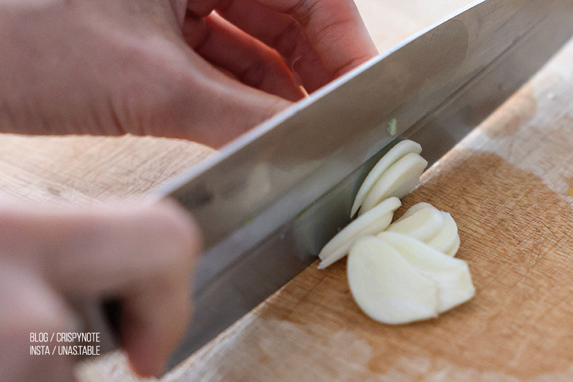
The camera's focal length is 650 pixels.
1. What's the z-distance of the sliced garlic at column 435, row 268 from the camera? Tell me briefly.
152 millimetres.
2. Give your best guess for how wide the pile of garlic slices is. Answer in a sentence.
That'd be about 34 millimetres.
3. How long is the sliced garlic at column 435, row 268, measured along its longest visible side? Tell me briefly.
Roughly 25 millimetres.
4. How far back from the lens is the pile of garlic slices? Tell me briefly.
Roughly 156 millimetres from the viewpoint.
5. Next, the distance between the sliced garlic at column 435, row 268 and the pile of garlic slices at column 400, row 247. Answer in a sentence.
That's roughly 10 millimetres.
